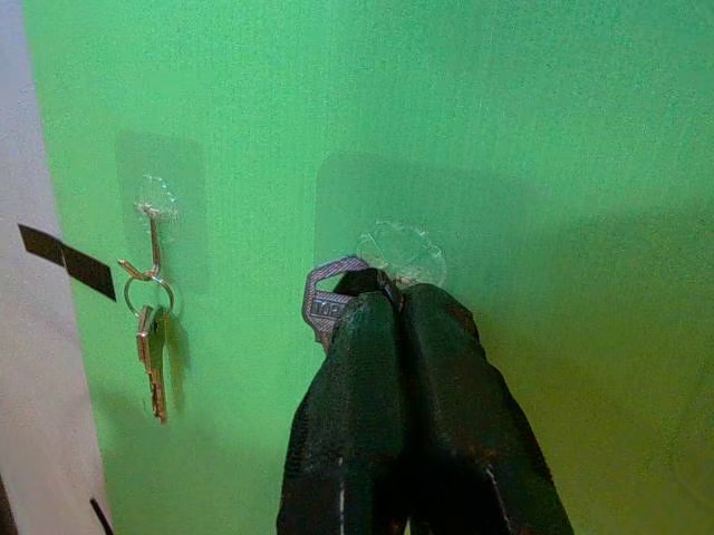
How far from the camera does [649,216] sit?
7.4cm

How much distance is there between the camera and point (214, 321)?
0.158m

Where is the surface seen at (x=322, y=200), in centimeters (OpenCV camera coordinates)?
(-0.9, -1.6, 11.6)

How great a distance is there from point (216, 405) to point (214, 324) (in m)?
0.035

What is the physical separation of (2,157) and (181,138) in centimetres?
17.1

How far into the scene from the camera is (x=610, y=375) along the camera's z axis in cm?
8.5

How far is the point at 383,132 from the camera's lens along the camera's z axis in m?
0.101

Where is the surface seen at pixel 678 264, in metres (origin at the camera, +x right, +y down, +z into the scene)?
(0.054, 0.000, 0.074)

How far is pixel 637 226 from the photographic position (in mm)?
76

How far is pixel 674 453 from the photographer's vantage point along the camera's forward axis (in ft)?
0.271

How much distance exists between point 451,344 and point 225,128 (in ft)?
0.303

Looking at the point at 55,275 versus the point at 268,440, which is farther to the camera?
the point at 55,275

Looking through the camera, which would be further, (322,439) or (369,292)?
(369,292)

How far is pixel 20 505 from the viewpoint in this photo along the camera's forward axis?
45.7 centimetres

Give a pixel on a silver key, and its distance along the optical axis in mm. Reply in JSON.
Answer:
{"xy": [326, 298], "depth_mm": 112}

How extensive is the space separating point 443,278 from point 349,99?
46mm

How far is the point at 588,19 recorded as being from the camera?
7.3 centimetres

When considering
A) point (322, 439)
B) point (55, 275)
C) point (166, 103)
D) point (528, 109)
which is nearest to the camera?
point (322, 439)

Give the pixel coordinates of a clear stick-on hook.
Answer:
[402,253]
